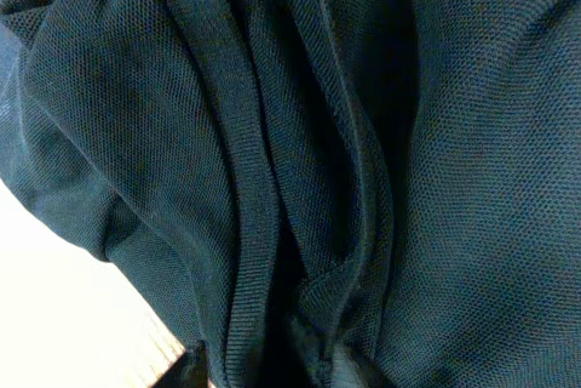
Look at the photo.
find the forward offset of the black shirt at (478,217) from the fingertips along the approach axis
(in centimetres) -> 1.3 cm ahead.
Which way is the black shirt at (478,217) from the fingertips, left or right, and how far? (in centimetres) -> Probably 4.7 cm right.
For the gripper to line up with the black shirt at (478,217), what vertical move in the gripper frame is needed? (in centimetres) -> Roughly 3.2 cm up.
